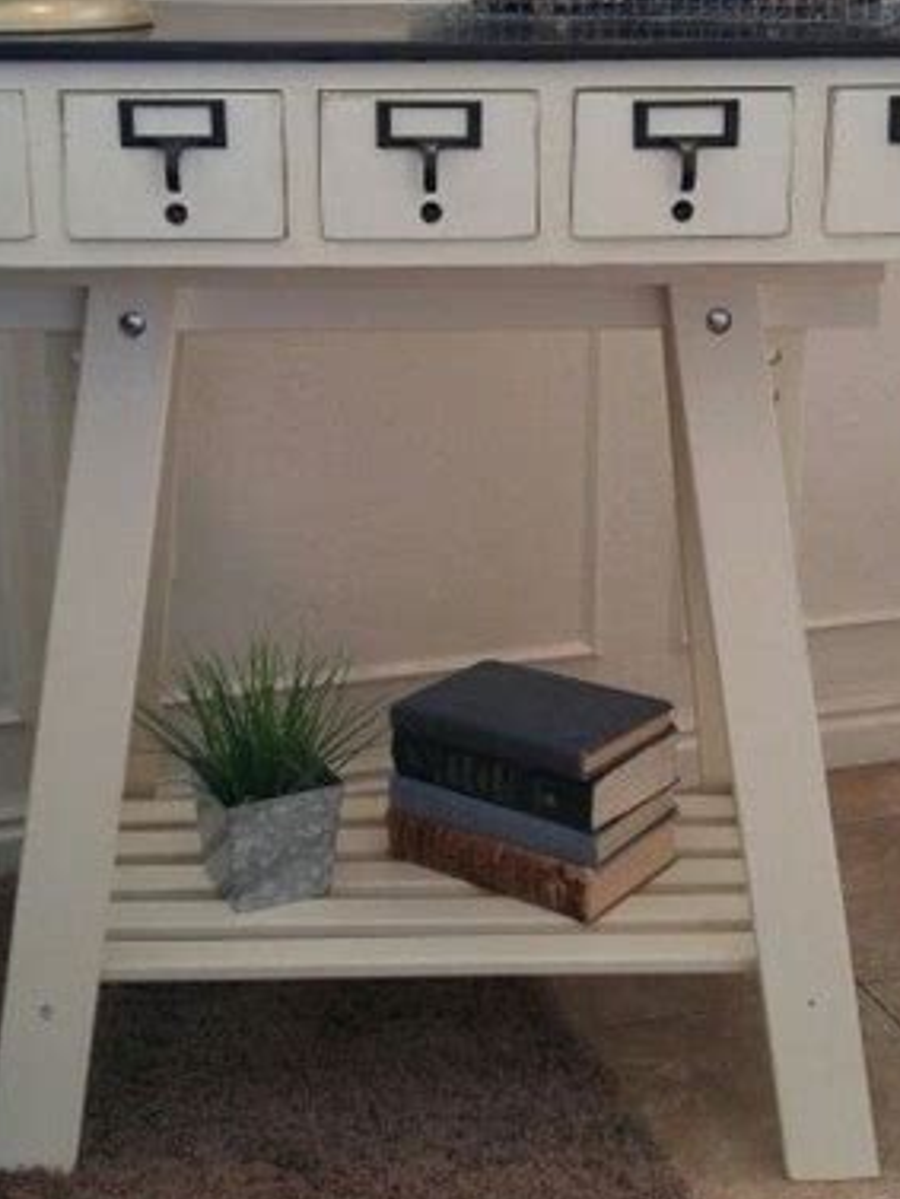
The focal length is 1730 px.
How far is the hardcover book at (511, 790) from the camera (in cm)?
140.3
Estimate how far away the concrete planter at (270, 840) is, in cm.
136.8
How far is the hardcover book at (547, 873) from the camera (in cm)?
139.3
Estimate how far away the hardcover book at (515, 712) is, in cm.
143.8
